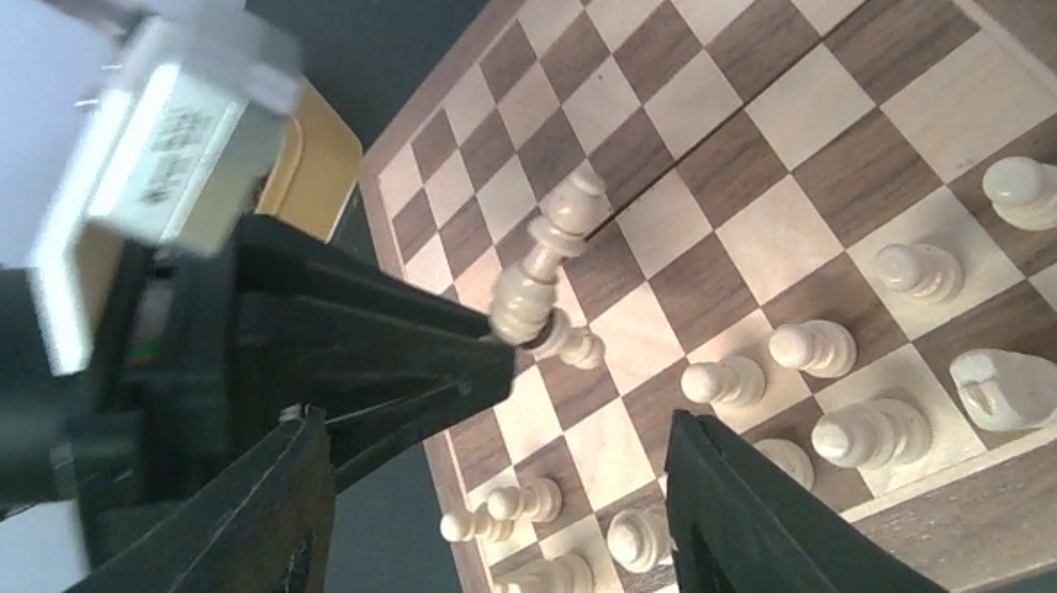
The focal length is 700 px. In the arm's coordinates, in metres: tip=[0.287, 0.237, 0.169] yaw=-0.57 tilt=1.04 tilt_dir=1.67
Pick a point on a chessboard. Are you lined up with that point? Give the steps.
Chessboard: pixel (762, 38)
Going straight down, the gripper lands at: (808, 437)
Offset right in the picture ≈ -0.016 m
Offset up in the picture ≈ 0.125 m
Picture right, in the arm's axes = (cos(yaw), sin(yaw)) = (cos(-0.57), sin(-0.57)) = (0.842, -0.540)
Picture up, in the arm's axes = (-sin(yaw), cos(yaw)) = (0.540, 0.842)
Move = offset right × picture right + offset up × picture up = -0.016 × (0.842, -0.540) + 0.125 × (0.540, 0.842) = (0.054, 0.114) m
Goal = tip + move = (0.287, 0.237) + (0.054, 0.114) = (0.341, 0.351) m
Length of the move = √(0.054² + 0.114²) = 0.126 m
Lined up (within 0.02 m)? 0.126 ≥ 0.02, so no
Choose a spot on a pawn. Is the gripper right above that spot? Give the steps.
Pawn: pixel (817, 349)
Going straight down, the gripper lands at: (808, 437)
Offset right in the picture ≈ -0.006 m
Offset up in the picture ≈ 0.022 m
Picture right, in the arm's axes = (cos(yaw), sin(yaw)) = (cos(-0.57), sin(-0.57)) = (0.842, -0.540)
Picture up, in the arm's axes = (-sin(yaw), cos(yaw)) = (0.540, 0.842)
Move = offset right × picture right + offset up × picture up = -0.006 × (0.842, -0.540) + 0.022 × (0.540, 0.842) = (0.007, 0.022) m
Goal = tip + move = (0.287, 0.237) + (0.007, 0.022) = (0.294, 0.259) m
Length of the move = √(0.007² + 0.022²) = 0.023 m
Lined up (within 0.02 m)? 0.023 ≥ 0.02, so no
